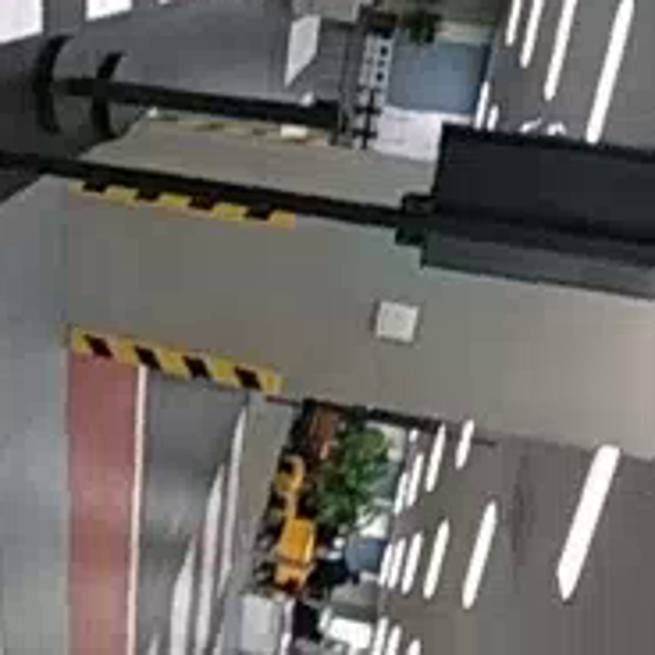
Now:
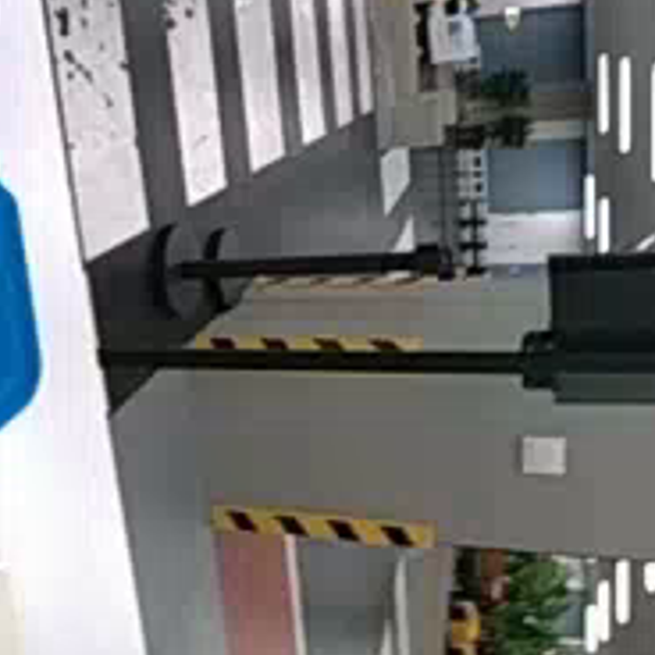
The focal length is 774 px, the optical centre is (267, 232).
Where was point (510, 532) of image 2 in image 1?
[353, 389]
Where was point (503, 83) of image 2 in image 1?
out of view
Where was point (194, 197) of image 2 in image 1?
[94, 12]
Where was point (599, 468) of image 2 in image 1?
[444, 340]
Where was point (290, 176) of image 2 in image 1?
[197, 17]
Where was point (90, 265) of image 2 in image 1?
out of view
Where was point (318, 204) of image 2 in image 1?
[222, 55]
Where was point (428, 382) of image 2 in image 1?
[303, 237]
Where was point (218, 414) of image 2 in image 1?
[89, 240]
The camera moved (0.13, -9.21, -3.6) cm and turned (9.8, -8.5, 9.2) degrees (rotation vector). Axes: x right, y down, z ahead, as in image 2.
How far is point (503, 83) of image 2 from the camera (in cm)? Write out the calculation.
Match in image 1: out of view, so can't triangulate
Depth ≈ 1200.3 cm
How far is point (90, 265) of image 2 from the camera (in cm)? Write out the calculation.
Match in image 1: out of view, so can't triangulate
Depth ≈ 211.6 cm
